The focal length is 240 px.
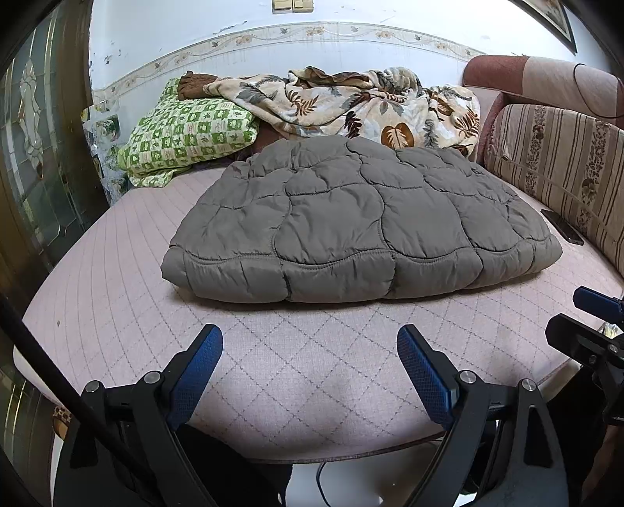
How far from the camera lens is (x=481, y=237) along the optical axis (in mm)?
211

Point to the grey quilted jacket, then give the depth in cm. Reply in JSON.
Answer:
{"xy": [359, 222], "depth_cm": 22.1}

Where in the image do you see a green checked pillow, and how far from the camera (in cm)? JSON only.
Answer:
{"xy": [187, 132], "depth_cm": 58.7}

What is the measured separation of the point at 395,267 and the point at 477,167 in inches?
14.45

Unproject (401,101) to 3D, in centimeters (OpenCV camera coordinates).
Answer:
(34.1, -59.2, 71.2)

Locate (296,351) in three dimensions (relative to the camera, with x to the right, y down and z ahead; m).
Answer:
(-0.013, 0.086, 0.216)

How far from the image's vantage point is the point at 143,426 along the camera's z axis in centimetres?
4.4

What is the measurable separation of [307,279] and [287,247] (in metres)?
0.034

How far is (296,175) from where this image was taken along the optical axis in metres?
0.303

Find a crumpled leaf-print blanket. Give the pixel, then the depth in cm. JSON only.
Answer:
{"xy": [371, 105], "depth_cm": 66.5}

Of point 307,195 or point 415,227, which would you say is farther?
point 307,195

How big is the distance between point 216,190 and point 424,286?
0.308 m

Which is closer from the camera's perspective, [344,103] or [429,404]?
[429,404]

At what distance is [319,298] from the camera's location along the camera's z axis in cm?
22.6

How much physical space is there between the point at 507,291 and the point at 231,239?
0.349 m

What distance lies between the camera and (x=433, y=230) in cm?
21.2

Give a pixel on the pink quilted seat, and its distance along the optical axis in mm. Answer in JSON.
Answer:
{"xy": [312, 370], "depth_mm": 202}

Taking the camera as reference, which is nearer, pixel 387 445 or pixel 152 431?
pixel 152 431

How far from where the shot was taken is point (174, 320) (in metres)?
0.243

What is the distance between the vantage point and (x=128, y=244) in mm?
394

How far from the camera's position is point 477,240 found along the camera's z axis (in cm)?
20.9
